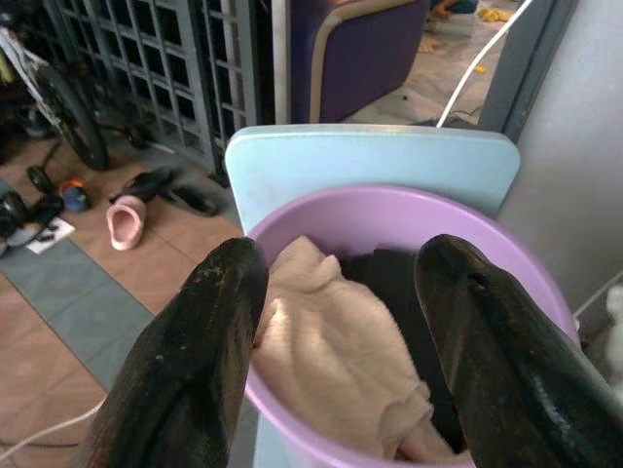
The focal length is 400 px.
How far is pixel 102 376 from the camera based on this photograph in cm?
90.3

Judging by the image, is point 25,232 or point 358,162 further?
point 25,232

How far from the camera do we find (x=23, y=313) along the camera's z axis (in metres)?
1.01

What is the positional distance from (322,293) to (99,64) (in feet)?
5.04

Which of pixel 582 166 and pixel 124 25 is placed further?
pixel 124 25

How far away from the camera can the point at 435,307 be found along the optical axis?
95mm

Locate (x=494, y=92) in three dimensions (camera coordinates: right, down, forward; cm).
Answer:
(32.9, -26.1, 72.3)

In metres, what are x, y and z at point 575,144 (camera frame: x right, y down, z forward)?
(0.490, -0.168, 0.739)

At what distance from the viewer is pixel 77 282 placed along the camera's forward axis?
3.533 feet

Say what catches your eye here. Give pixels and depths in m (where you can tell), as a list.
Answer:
- dark clothes [399, 292]
- purple bucket [389, 211]: 0.487 m

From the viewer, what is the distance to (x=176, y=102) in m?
1.33

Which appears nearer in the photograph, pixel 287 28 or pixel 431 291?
pixel 431 291

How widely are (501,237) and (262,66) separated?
99.6 centimetres

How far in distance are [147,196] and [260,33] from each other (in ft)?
2.03

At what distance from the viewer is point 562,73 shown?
691 millimetres

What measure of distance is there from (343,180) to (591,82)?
1.674 ft

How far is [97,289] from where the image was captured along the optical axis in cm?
106.3

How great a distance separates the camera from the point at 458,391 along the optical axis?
8.1cm
